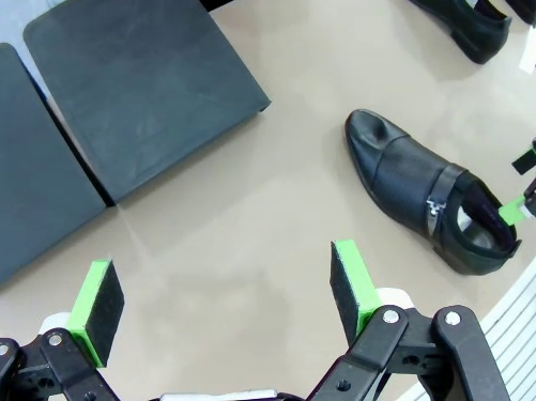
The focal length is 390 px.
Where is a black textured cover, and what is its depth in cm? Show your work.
Position in the image: (147, 80)
Edges: (65, 117), (213, 24)
Size in pixels = √((213 - 65)² + (117 - 24)²) = 175 px
Physical size ≈ 21.1 cm
Distance = focal length · physical size / size in pixels = 390 · 21.1 / 175 = 47.0 cm
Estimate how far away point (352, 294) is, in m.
0.10
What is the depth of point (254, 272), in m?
0.44
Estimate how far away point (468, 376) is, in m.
0.06
